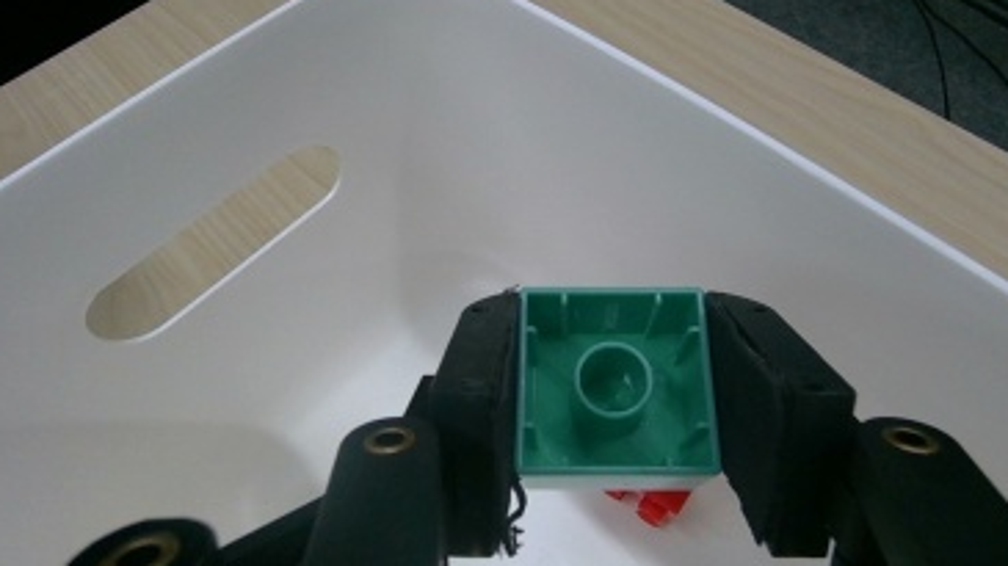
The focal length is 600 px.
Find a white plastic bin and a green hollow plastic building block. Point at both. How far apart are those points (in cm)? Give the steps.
White plastic bin: pixel (545, 169), depth ≈ 19.1 cm
Green hollow plastic building block: pixel (611, 448), depth ≈ 9.7 cm
Gap across the image ≈ 6.7 cm
Depth gap = 19.1 - 9.7 = 9.4 cm
Straight-line distance = √(gap across the image² + depth gap²) = √(6.7² + 9.4²) = 11.5 cm
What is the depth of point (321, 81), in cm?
16.8
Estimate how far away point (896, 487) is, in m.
0.06
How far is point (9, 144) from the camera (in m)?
0.34
